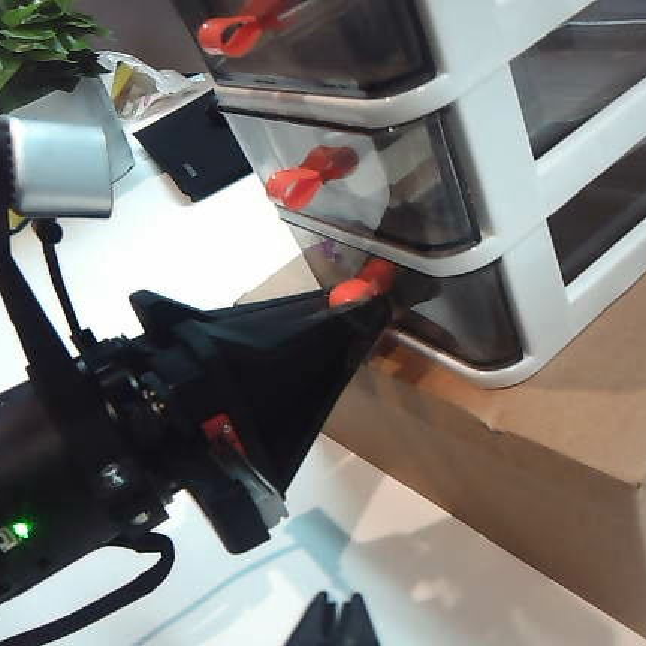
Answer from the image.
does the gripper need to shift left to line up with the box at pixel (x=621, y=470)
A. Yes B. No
B. No
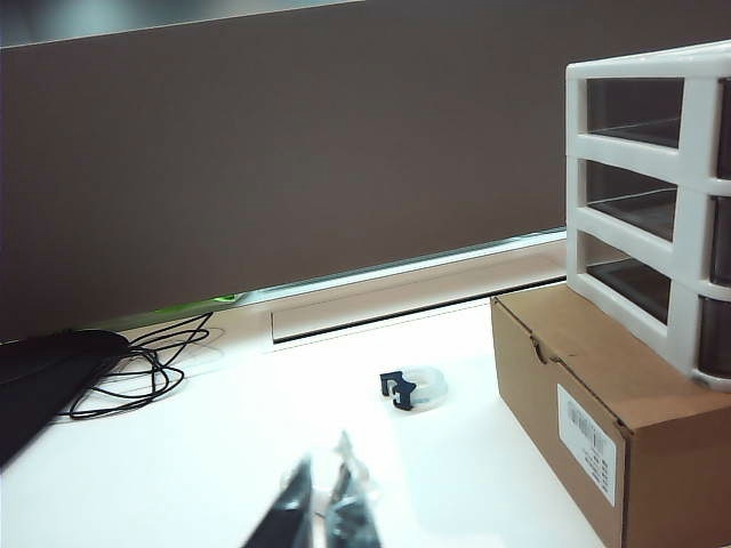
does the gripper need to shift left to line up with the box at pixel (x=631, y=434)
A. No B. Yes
A. No
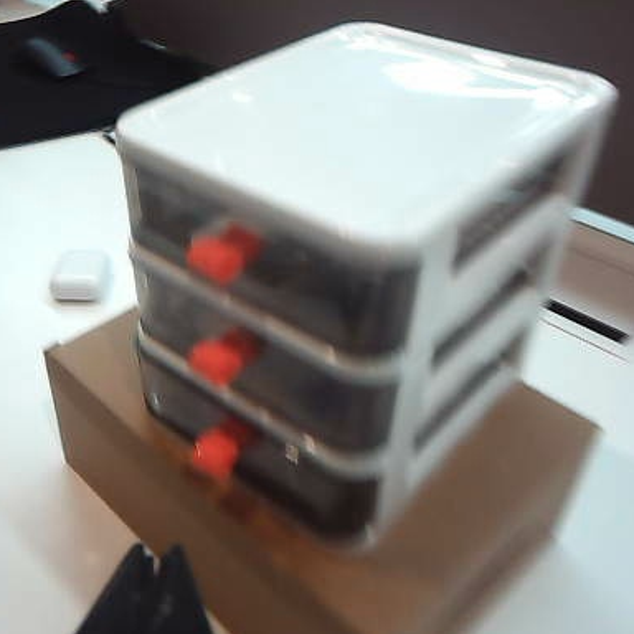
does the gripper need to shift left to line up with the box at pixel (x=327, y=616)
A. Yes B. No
B. No
